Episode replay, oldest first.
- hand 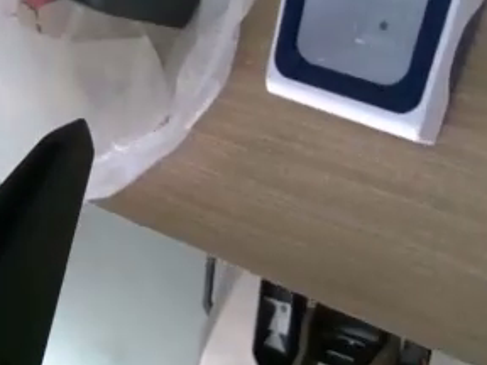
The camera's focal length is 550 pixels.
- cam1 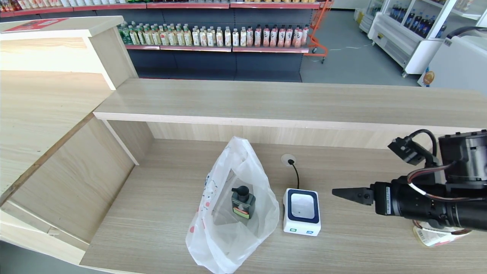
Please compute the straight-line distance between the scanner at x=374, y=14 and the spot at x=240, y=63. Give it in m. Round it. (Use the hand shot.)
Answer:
0.12 m
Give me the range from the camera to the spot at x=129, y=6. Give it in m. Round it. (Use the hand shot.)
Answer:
0.34 m
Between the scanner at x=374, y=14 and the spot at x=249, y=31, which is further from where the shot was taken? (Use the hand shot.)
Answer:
the spot at x=249, y=31
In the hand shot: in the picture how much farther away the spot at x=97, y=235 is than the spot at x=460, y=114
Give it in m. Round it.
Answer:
1.27 m
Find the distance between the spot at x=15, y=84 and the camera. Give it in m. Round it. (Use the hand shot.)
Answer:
0.41 m
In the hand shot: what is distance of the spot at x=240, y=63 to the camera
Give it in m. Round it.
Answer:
0.37 m
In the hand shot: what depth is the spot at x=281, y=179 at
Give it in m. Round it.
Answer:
0.37 m
